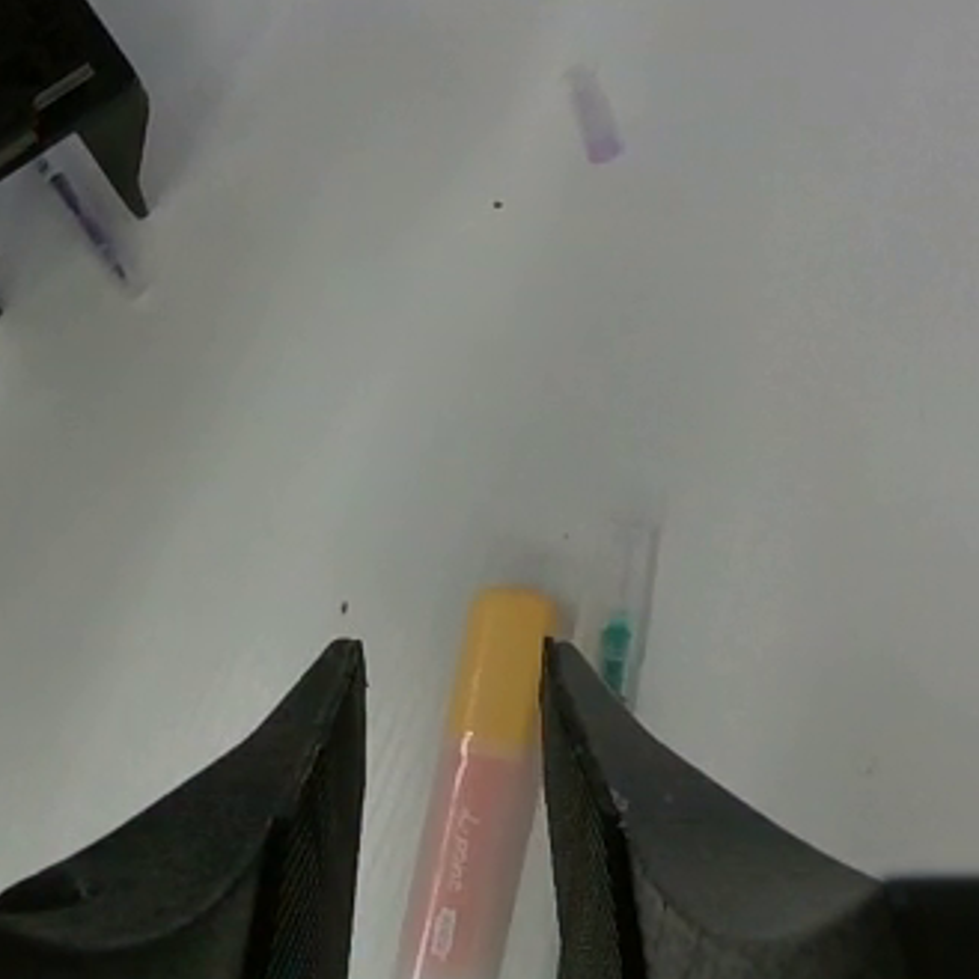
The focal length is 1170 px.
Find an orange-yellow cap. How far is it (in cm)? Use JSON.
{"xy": [504, 656], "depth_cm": 31.5}
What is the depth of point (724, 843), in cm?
8.5
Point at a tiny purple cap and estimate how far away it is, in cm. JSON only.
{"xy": [593, 117], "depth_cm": 37.5}
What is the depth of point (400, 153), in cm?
38.2
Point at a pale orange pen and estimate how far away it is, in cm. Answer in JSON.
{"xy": [462, 879], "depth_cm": 30.5}
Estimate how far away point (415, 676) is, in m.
0.332
